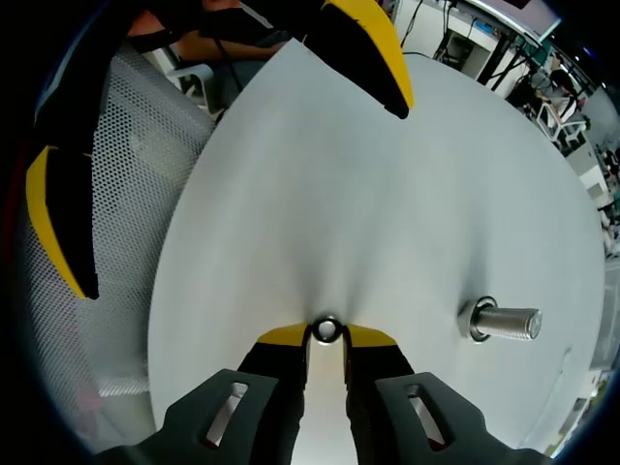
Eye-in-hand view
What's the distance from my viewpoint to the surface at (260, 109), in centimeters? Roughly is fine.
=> Close to 17 centimeters.
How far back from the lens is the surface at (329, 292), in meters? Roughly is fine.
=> 0.13 meters or so.
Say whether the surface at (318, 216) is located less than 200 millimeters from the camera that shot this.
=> yes
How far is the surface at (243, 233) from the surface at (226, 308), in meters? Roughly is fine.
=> I'd say 0.05 meters.
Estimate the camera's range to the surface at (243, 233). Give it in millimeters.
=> 137 millimeters or so.
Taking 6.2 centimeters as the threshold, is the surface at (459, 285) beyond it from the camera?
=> yes
